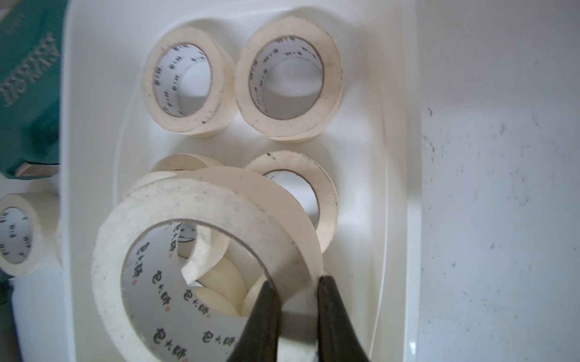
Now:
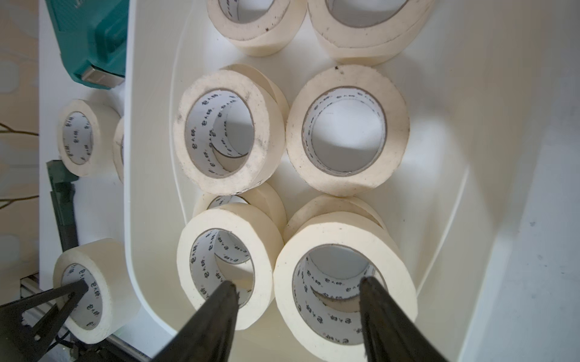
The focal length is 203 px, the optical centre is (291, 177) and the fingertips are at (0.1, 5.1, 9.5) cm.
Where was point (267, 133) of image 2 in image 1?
[209, 227]
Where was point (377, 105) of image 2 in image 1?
[308, 184]
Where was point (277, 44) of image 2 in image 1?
[216, 129]
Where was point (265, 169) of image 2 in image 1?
[212, 257]
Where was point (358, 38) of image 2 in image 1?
[283, 128]
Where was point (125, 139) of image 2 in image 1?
[63, 240]
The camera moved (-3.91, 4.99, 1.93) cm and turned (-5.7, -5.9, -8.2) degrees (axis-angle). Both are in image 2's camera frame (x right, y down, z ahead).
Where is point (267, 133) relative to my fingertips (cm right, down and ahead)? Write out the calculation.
In image 1: (209, 227)
Lens distortion: small, but non-square pixels can throw off triangulation
Estimated depth ≈ 17.9 cm
Right of the camera ≈ -2.1 cm
Down from the camera ≈ -3.6 cm
From the fingertips = (right, down, depth) - fingertips = (-2.1, -3.6, 17.9) - (0.1, 5.1, 9.5) = (-2.2, -8.7, 8.4) cm
Would the fingertips close on that exact spot? no
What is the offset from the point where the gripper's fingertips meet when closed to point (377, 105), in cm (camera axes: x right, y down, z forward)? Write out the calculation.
In image 1: (308, 184)
Lens distortion: small, but non-square pixels can throw off triangulation
Estimated depth ≈ 18.5 cm
Right of the camera ≈ 7.8 cm
Down from the camera ≈ -6.1 cm
From the fingertips = (right, down, depth) - fingertips = (7.8, -6.1, 18.5) - (0.1, 5.1, 9.5) = (7.7, -11.2, 9.0) cm
Would the fingertips close on that exact spot? no
